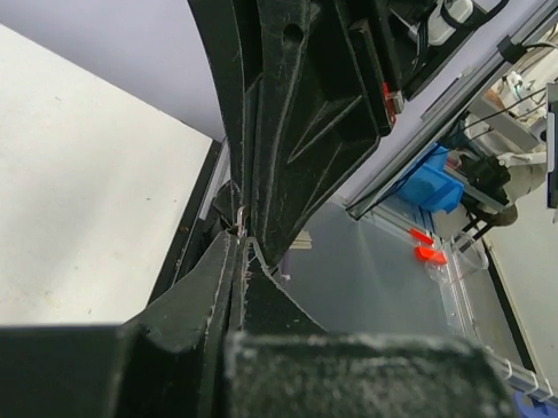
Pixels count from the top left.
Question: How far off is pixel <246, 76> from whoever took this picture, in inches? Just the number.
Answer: 6.6

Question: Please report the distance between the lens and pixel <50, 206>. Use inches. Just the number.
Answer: 21.7

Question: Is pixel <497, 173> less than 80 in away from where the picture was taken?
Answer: Yep.

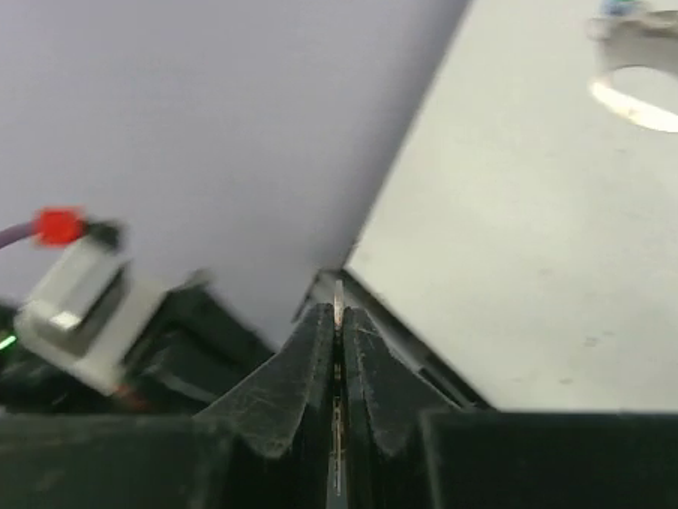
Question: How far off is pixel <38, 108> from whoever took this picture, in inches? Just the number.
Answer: 23.4

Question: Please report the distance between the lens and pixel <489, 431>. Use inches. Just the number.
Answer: 1.3

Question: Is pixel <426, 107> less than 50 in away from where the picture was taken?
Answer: Yep.

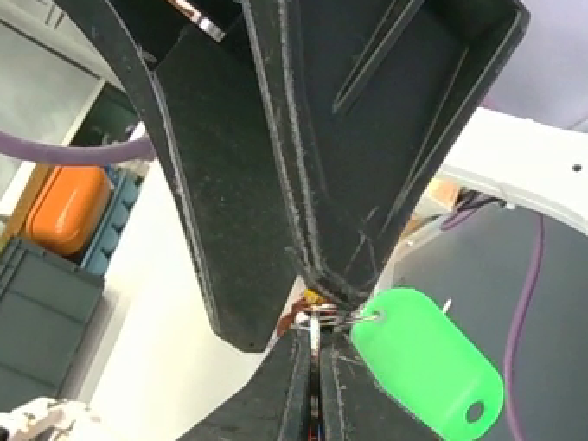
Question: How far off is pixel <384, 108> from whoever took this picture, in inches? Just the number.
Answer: 5.7

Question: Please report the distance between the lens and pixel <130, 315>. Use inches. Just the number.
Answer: 94.6

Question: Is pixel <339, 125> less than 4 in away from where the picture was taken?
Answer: Nope.

